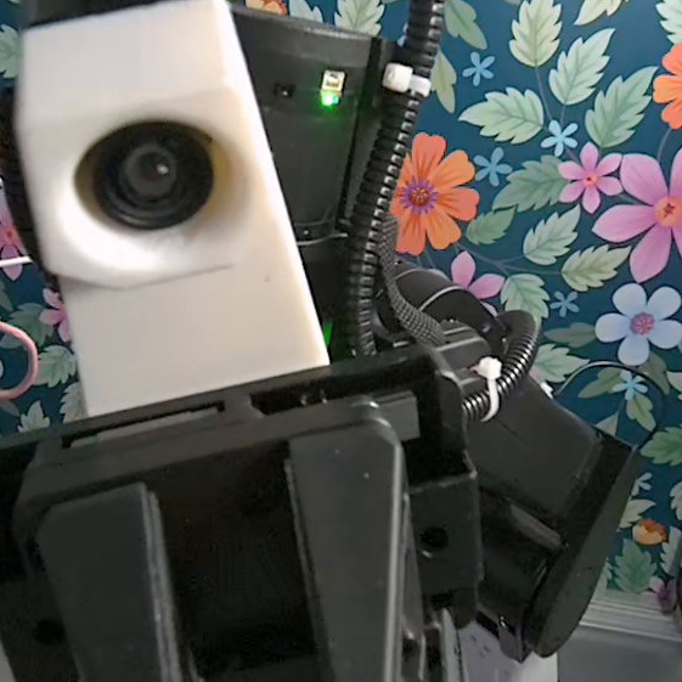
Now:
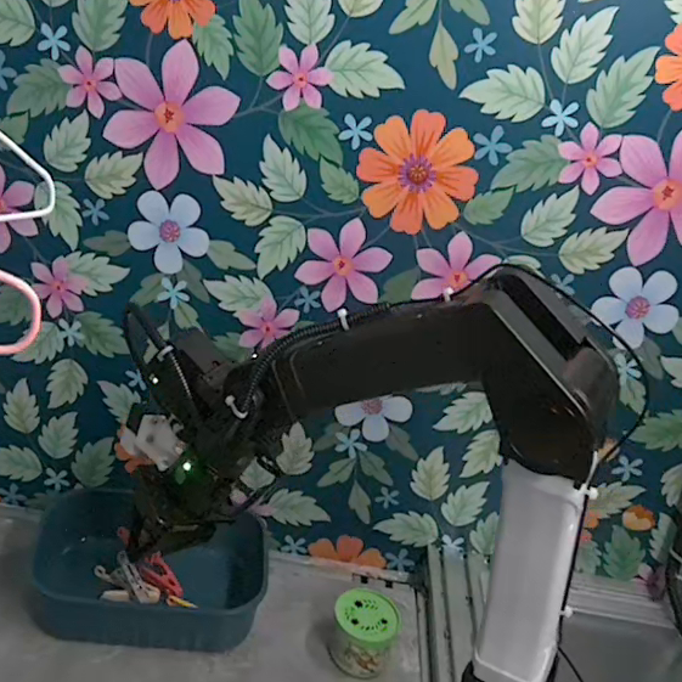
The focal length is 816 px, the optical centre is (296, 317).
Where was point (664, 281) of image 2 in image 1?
[668, 297]
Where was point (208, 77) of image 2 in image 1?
hidden
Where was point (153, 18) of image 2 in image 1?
hidden
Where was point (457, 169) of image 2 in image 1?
[458, 191]
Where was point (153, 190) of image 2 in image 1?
hidden
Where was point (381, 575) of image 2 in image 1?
hidden
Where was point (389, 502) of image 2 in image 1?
hidden
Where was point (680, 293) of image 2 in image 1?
out of view
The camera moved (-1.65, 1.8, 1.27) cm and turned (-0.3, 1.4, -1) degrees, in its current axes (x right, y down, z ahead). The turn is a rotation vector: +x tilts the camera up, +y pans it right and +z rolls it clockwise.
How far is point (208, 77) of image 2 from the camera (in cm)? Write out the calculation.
Same point in image 1: hidden, so can't triangulate
Depth by eye ≈ 84.5 cm
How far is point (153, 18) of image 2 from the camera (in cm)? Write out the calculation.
Same point in image 1: hidden, so can't triangulate
Depth by eye ≈ 82.7 cm
